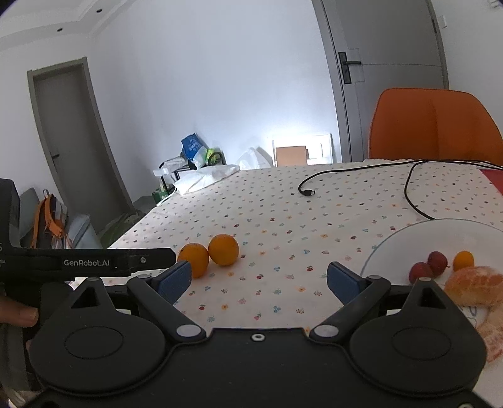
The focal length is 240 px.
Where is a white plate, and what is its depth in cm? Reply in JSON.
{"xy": [411, 245], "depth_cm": 19.6}
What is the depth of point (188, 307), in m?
0.233
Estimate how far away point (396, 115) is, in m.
0.559
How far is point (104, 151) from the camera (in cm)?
222.7
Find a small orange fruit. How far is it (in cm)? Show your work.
Location: (222, 248)
Edges: (208, 250), (239, 250)
Span in the image = 239 - 208 = 31 px
True span ≈ 3.7 cm
Distance from the camera = focal length * true span / span in the image = 240 * 3.7 / 31 = 28.6 cm
